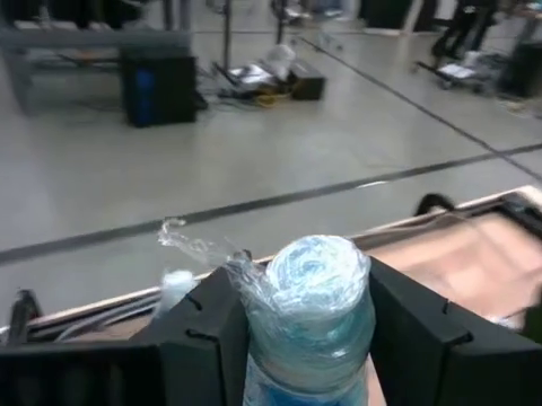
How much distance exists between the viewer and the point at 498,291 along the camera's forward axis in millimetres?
561

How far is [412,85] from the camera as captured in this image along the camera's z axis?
376.6cm

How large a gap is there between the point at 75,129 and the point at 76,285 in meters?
1.384

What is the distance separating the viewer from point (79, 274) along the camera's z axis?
60.02 inches

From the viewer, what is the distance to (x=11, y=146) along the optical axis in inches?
87.39

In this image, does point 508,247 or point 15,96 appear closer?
point 508,247

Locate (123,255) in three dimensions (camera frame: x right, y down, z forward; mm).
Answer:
(-658, 235, 1636)

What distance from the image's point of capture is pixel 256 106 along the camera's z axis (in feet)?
9.983

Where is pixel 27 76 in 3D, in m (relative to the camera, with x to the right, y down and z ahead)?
(-1.632, -0.851, 2.460)

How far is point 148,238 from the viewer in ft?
5.694

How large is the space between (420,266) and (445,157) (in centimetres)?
235.0

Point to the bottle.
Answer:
(306, 321)

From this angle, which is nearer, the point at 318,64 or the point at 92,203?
the point at 92,203

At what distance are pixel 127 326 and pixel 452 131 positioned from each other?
319.9cm

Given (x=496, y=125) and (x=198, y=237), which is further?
(x=496, y=125)

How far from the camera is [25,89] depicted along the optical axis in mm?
2478

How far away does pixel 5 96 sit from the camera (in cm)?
271.3

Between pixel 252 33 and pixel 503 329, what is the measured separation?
477.4 centimetres
